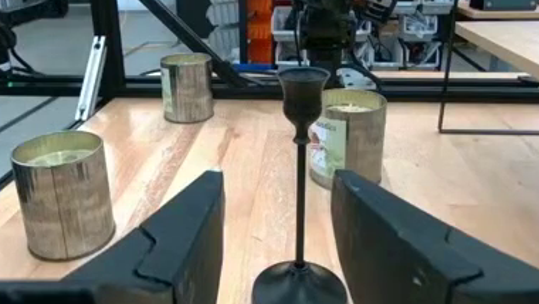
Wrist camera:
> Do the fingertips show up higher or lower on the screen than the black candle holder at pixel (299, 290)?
higher
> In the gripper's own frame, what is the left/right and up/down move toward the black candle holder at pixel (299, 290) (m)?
right 0.037 m, then down 0.174 m
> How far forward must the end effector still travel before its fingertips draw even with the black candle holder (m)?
0.159 m
